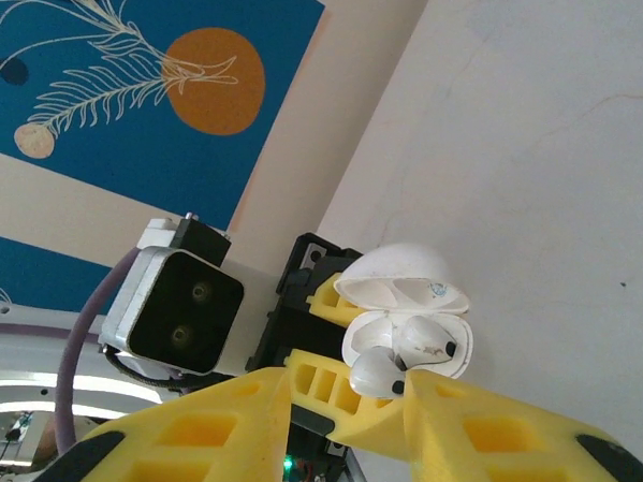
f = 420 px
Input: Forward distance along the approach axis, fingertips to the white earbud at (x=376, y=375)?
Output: 1.9 cm forward.
